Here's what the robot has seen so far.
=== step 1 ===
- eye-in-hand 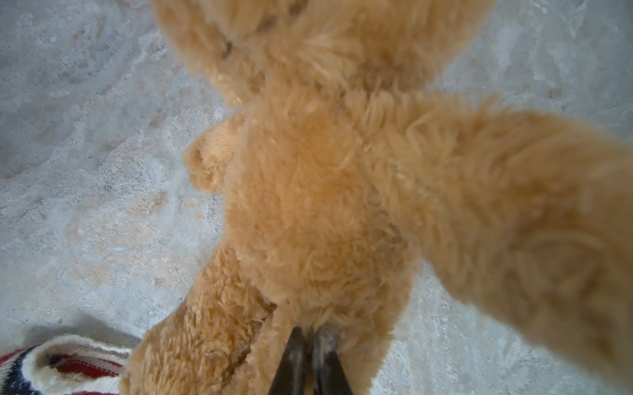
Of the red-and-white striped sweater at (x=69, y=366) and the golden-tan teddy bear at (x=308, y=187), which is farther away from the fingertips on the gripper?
The red-and-white striped sweater
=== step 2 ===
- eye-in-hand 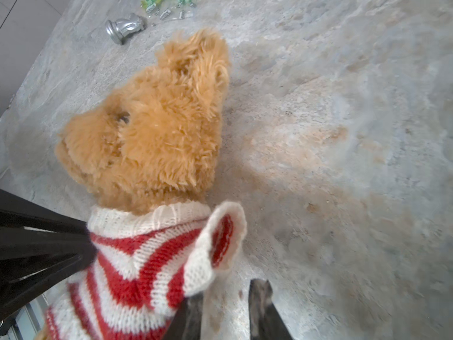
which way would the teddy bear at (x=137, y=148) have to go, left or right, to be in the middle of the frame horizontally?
Right
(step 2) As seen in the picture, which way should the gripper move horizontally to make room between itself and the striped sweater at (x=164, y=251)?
Right
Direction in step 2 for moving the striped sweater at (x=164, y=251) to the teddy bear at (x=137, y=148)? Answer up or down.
Up
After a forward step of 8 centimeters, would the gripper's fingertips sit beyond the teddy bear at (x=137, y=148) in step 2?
Yes
